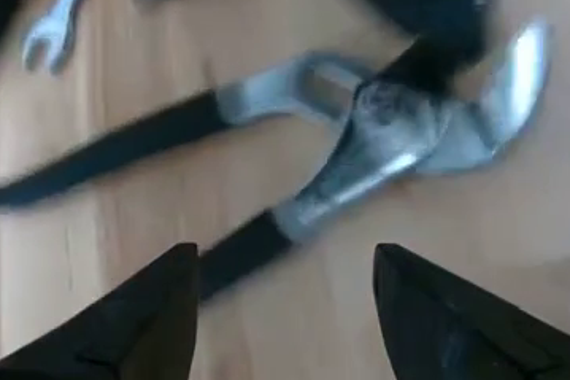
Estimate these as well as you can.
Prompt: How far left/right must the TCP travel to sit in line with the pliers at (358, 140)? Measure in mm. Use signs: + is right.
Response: +24

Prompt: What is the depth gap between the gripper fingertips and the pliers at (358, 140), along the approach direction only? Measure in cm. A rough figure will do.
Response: 5

